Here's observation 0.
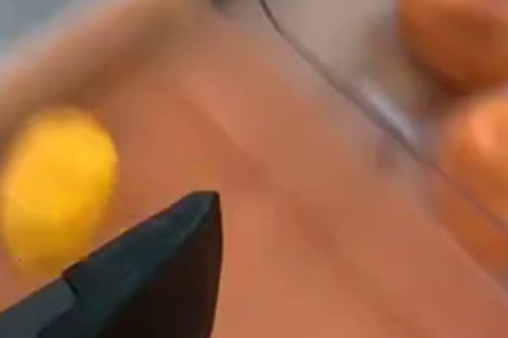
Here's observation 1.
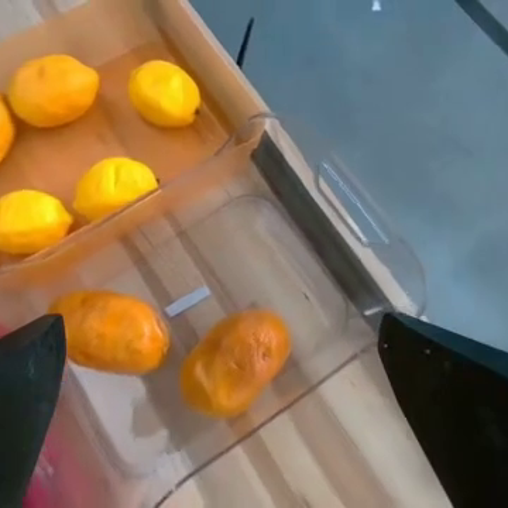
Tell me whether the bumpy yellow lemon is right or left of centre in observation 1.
left
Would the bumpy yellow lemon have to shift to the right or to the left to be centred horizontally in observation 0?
right
